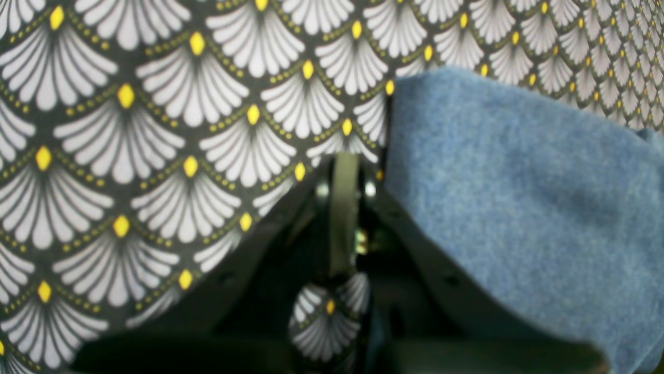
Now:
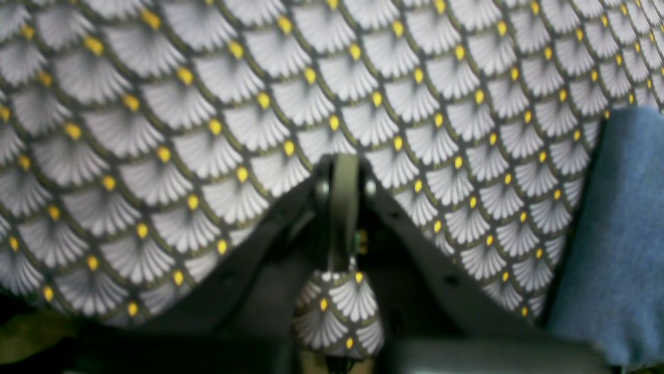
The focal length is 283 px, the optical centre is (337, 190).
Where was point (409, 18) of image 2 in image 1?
out of view
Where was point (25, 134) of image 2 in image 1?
out of view
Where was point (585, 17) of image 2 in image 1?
out of view
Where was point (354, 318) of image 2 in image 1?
out of view
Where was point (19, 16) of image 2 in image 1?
out of view
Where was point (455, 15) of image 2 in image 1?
out of view
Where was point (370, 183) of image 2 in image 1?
on the gripper
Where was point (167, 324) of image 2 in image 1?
on the gripper
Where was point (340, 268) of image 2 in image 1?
on the gripper
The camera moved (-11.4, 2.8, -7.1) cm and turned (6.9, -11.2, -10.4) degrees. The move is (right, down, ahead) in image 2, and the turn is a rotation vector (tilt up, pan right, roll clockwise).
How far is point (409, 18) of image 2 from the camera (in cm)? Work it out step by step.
In image 1: out of view, so can't triangulate
Depth: about 15.7 cm
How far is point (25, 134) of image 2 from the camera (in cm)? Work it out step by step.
In image 1: out of view, so can't triangulate
Depth: about 13.4 cm
